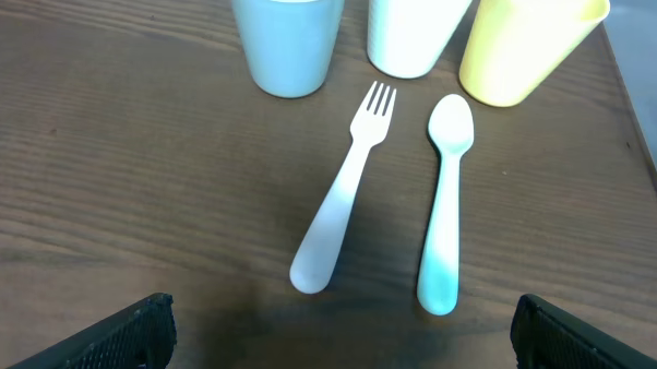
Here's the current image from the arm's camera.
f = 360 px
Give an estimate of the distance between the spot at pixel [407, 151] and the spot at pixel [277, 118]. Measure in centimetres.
9.4
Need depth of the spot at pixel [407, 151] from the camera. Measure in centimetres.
24.7
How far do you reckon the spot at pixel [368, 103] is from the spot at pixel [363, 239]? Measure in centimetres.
11.0
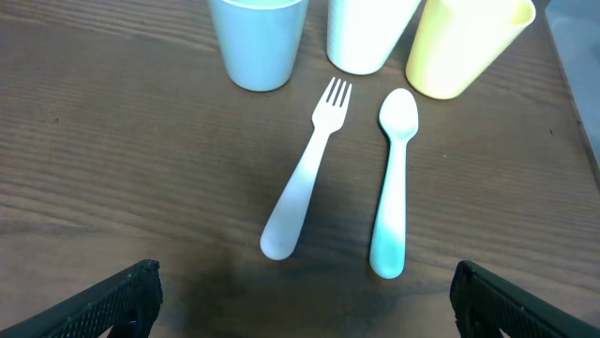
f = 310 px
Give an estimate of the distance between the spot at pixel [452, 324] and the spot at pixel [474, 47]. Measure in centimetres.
19.1
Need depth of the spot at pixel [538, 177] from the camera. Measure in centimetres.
24.7
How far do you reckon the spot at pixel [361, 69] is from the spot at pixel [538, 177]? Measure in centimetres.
17.4
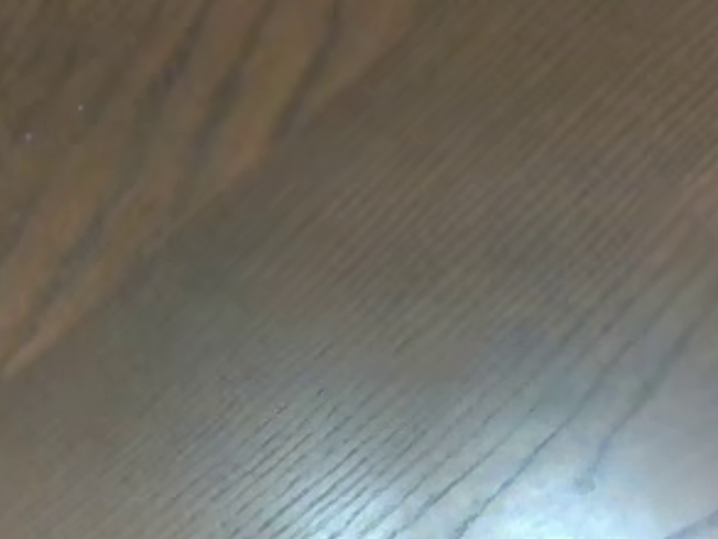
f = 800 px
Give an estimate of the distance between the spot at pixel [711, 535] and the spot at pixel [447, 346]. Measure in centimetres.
13.2
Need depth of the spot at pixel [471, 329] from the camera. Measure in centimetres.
30.1
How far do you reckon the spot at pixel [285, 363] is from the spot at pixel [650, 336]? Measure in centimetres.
13.8
